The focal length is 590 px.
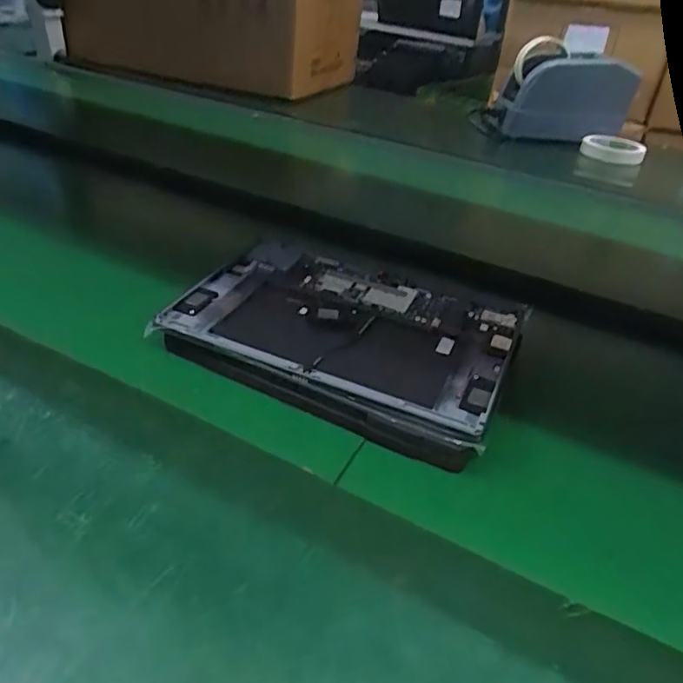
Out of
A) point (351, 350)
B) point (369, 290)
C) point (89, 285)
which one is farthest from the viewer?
point (89, 285)

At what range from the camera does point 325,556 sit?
12.30 inches

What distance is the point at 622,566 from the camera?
1.082ft

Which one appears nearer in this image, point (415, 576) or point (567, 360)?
point (415, 576)

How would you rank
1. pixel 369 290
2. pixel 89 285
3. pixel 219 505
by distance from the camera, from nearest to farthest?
pixel 219 505 < pixel 369 290 < pixel 89 285

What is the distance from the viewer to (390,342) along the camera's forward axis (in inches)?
17.81

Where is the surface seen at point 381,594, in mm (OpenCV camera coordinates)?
(20, 126, 293)

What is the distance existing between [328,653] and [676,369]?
390mm

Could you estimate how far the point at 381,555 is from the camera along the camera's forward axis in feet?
1.017

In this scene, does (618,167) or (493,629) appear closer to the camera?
(493,629)

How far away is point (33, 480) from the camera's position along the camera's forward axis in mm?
352

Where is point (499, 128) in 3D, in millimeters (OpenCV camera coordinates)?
(271, -366, 1007)

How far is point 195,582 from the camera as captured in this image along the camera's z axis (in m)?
0.300

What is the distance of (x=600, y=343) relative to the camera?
53.5cm

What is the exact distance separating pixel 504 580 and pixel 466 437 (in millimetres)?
90

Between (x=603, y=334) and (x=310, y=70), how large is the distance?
0.821m

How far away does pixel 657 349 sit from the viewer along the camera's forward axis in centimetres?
51.6

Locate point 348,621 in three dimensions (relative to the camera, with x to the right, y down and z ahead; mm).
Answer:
(4, 135, 283)

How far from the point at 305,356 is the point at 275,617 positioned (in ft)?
0.611

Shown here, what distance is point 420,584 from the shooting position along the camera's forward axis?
11.75 inches

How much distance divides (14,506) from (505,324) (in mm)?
365

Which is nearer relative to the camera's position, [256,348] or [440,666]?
[440,666]

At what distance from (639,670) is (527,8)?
131.8 cm
